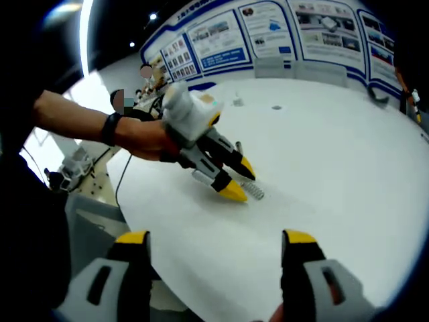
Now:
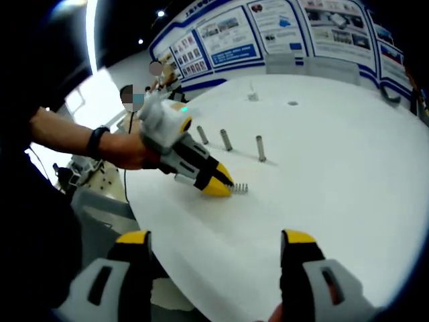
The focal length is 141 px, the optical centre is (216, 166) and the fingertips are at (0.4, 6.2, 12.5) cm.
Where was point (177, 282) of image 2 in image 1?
[170, 284]
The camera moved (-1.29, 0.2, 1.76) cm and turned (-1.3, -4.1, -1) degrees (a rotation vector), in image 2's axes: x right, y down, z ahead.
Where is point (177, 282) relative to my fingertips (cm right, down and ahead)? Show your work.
In image 1: (170, 284)
Lens distortion: too large to triangulate
Depth ≈ 15.7 cm
Right of the camera ≈ -6.0 cm
Down from the camera ≈ 18.1 cm
From the fingertips = (right, down, depth) - fingertips = (-6.0, 18.1, 15.7) - (0.4, 6.2, 12.5) = (-6.4, 11.9, 3.2) cm
Between the fingers? no
